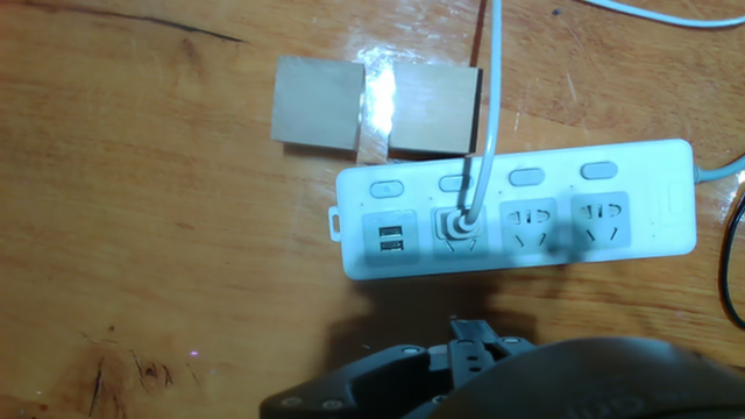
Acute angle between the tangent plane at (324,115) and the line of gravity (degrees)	87
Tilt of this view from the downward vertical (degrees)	3
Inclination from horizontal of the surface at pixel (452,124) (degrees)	2
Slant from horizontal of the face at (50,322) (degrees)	0
